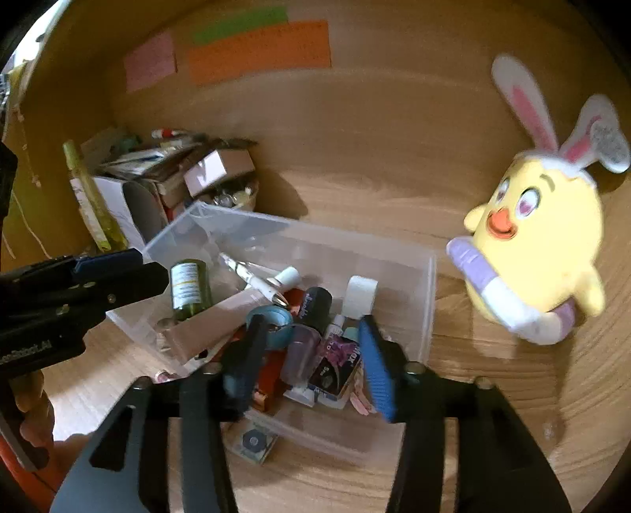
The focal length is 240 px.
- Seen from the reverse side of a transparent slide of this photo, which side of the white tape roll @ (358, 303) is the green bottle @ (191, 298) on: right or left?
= right
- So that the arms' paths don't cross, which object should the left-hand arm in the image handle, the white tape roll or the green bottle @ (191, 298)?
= the green bottle
